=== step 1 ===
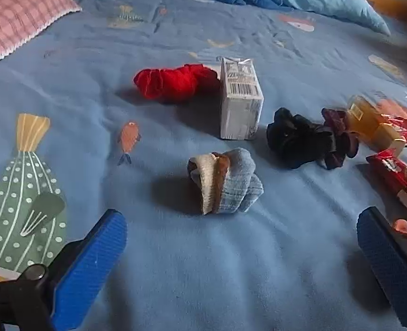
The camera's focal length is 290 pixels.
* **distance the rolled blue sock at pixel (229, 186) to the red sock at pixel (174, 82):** 16.3 cm.
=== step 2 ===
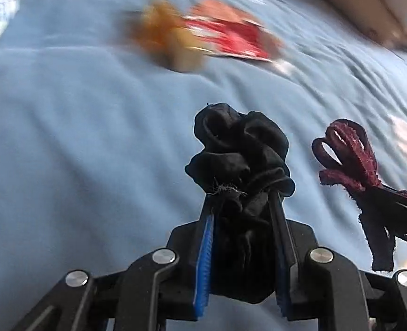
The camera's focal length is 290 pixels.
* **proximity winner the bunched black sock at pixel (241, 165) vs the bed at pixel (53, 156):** The bunched black sock.
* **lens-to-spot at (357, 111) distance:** 34.7 cm.
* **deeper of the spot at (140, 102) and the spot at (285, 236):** The spot at (140, 102).
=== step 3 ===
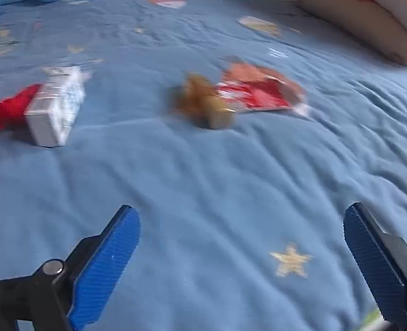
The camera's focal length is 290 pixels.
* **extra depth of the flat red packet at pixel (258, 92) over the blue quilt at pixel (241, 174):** 11.5 cm.
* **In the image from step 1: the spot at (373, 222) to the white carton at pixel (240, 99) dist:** 20.1 cm.
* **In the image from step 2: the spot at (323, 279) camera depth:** 7.0 cm.
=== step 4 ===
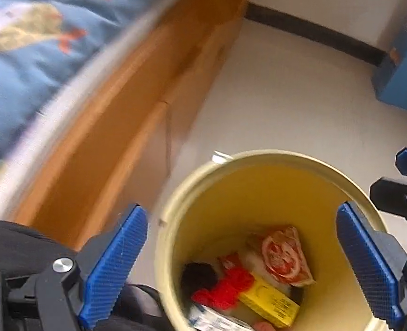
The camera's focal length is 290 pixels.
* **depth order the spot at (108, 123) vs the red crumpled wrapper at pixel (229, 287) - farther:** The red crumpled wrapper at pixel (229, 287).
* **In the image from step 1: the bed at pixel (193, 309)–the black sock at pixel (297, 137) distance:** 18.8 cm.
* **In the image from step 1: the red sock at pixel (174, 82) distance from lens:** 31.7 cm.
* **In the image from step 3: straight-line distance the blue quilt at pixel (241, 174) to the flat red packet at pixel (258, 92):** 17.2 cm.
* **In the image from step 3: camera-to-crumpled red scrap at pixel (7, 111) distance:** 31.2 cm.
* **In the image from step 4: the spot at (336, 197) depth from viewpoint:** 36.1 cm.
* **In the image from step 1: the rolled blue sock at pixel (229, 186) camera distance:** 20.7 cm.
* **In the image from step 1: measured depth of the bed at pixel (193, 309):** 16.9 cm.
